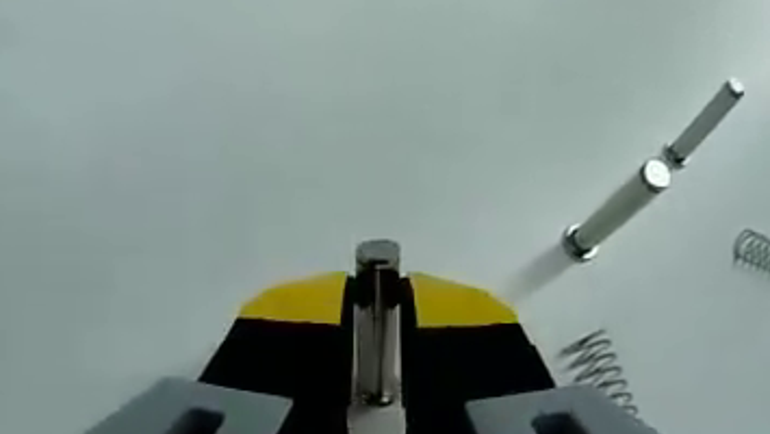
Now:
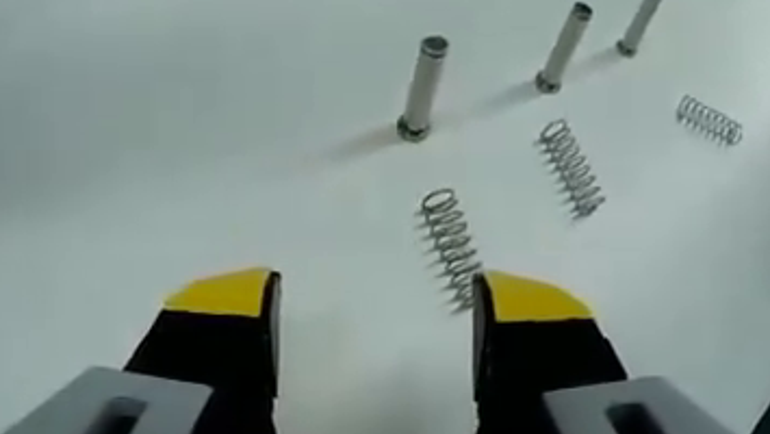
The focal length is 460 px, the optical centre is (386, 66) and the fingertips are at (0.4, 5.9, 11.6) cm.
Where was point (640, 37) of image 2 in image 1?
[697, 145]
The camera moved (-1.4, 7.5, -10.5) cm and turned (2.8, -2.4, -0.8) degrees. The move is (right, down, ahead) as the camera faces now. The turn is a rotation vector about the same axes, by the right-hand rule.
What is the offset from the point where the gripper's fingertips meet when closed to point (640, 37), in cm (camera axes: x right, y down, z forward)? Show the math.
Same point in image 1: (697, 145)
Lens distortion: too large to triangulate
Depth by eye ~ 29.7 cm
Right of the camera ~ 18.5 cm
Down from the camera ~ -2.1 cm
Offset = (right, down, depth) - fingertips = (18.5, -2.1, 29.7) - (0.4, 5.9, 11.6) = (18.1, -8.0, 18.1) cm
Would closing now pinch that exact spot? no
